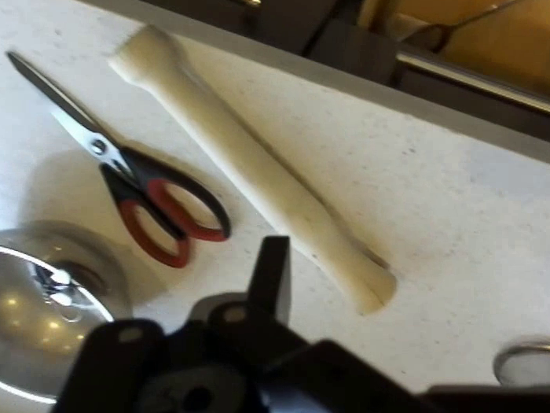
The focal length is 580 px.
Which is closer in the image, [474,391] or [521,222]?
[474,391]

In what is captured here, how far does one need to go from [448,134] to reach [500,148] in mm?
38

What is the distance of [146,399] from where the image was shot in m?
0.100

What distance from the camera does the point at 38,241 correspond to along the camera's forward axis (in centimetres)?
51.8

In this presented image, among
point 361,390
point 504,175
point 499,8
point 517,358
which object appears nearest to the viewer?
point 361,390

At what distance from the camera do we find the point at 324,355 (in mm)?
95

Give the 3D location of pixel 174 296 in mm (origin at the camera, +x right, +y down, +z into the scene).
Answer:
(-95, 86, 570)

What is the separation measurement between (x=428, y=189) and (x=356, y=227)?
0.070 m

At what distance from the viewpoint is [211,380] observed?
115 mm

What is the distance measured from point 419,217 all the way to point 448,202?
26mm

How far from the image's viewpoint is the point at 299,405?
8.9 centimetres

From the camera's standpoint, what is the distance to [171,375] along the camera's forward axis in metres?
0.112

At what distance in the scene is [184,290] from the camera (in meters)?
0.562

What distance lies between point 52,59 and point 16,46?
2.8 cm

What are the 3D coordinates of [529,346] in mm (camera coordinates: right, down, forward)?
(225, 124, 491)

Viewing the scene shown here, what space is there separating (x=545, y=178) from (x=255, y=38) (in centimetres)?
24.6

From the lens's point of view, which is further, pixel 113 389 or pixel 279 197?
pixel 279 197

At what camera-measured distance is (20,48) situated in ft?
1.472

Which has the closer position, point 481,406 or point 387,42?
point 481,406

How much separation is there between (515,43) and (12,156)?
0.538 m

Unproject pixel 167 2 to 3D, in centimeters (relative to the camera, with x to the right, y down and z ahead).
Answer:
(-8.0, -15.5, 44.6)

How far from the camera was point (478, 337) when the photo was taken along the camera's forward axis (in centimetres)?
50.2

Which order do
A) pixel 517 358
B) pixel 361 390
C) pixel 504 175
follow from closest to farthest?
pixel 361 390, pixel 504 175, pixel 517 358
